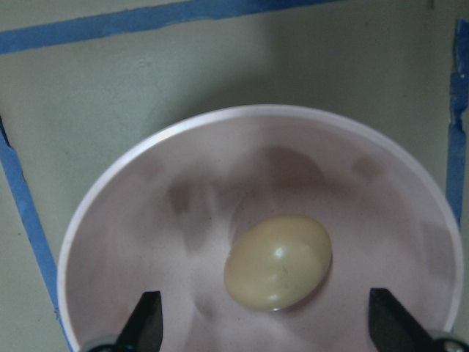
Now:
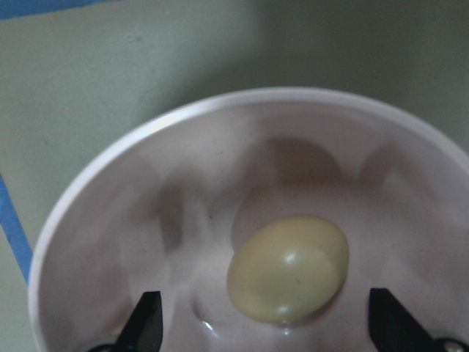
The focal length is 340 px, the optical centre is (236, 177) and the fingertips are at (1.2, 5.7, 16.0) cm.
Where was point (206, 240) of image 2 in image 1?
[206, 239]
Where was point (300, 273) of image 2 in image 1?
[288, 264]
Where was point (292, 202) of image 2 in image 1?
[281, 204]
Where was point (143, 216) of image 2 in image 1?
[152, 215]
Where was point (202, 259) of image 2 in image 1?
[202, 256]
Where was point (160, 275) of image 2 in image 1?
[165, 270]
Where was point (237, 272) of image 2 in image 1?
[233, 265]
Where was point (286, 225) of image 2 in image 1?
[276, 223]
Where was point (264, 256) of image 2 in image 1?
[257, 250]
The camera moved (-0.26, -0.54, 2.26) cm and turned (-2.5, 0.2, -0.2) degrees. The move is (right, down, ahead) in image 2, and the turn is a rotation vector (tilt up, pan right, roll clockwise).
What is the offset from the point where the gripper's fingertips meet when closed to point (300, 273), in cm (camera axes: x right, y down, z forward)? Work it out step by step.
In image 1: (288, 264)
Lens distortion: small
Corrected for the turn = (288, 264) rotated by (2.5, -0.2, 0.2) degrees = (286, 248)
Parallax in y = 248 − 273 = -25 px
Pixels from centre = 248 − 177 = 71 px
Depth = (focal length × move down − pixels from centre × move ahead) / parallax = (340 × (-0.54) − 71 × 2.26) / (-25) = (-183.6 − 160.46) / (-25) = -344.06 / (-25) = 13.8 cm
Right of the camera = (x − centre x) × depth / focal length = (300 − 236) × 13.8 / 340 = 2.6 cm
Down from the camera = (y − centre y) × depth / focal length = (273 − 177) × 13.8 / 340 = 3.9 cm
From the fingertips = (right, down, depth) − fingertips = (2.6, 3.9, 13.8) − (1.2, 5.7, 16.0) = (1.4, -1.8, -2.2) cm
Between the fingers? no
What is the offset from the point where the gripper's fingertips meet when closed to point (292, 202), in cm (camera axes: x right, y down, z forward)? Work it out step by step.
In image 1: (281, 204)
Lens distortion: small
Corrected for the turn = (281, 204) rotated by (2.5, -0.2, 0.2) degrees = (280, 189)
Parallax in y = 189 − 202 = -13 px
Pixels from centre = 189 − 177 = 12 px
Depth = (focal length × move down − pixels from centre × move ahead) / parallax = (340 × (-0.54) − 12 × 2.26) / (-13) = (-183.6 − 27.12) / (-13) = -210.72 / (-13) = 16.2 cm
Right of the camera = (x − centre x) × depth / focal length = (292 − 236) × 16.2 / 340 = 2.7 cm
Down from the camera = (y − centre y) × depth / focal length = (202 − 177) × 16.2 / 340 = 1.2 cm
From the fingertips = (right, down, depth) − fingertips = (2.7, 1.2, 16.2) − (1.2, 5.7, 16.0) = (1.5, -4.5, 0.2) cm
Between the fingers? no
